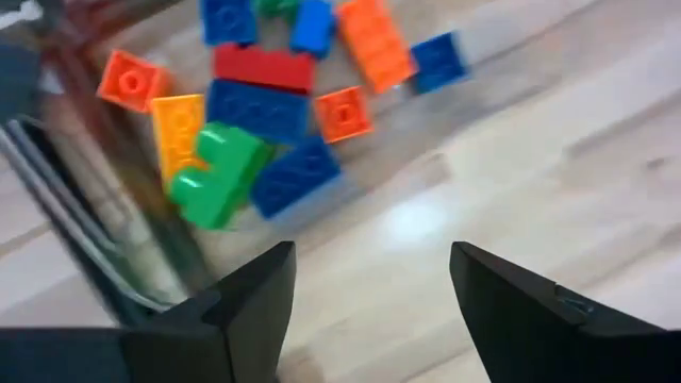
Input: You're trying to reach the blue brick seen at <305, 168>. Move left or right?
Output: Left, no doubt.
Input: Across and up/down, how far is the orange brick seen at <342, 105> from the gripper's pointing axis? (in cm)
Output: The in-plane displacement from the gripper axis to the orange brick seen at <342, 105> amounts to 1.2 cm to the left and 3.1 cm up.
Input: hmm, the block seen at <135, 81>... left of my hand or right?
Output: I'm going with left.
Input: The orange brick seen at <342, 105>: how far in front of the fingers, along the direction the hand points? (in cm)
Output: Roughly 15.3 cm ahead of the tips.
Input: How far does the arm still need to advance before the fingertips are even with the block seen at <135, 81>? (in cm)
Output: About 14.4 cm along the axis.
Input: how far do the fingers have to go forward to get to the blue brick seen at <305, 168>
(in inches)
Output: 5.4 in or so.
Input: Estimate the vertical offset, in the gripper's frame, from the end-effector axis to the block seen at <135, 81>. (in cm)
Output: In the gripper's frame, the vertical correction needed to align with the block seen at <135, 81> is 4.9 cm up.
